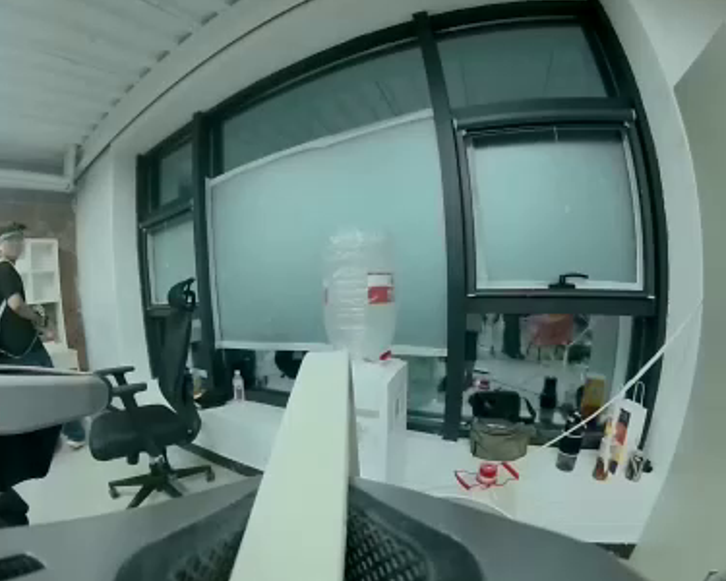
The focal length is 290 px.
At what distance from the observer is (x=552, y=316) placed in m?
1.382

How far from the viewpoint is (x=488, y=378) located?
1522 millimetres

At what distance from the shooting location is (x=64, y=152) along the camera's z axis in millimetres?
2113

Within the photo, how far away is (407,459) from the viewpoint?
118.7cm

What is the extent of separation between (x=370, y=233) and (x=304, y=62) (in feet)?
5.085

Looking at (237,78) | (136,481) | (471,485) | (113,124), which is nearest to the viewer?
(471,485)

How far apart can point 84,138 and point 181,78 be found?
1628 millimetres

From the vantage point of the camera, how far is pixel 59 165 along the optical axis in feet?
6.947

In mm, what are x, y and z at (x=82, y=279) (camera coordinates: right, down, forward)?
(-3089, -229, 2377)

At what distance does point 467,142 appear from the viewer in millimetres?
1378

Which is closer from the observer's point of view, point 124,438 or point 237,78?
point 124,438

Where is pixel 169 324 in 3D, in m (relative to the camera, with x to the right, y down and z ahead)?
(-1.072, 0.168, 1.396)

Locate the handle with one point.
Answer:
(302, 512)

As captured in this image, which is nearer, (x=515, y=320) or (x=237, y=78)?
(x=515, y=320)

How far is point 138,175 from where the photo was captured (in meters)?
2.318

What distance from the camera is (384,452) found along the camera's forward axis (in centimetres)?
88.5

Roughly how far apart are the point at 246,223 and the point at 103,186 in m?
1.795

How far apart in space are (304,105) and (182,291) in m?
1.433
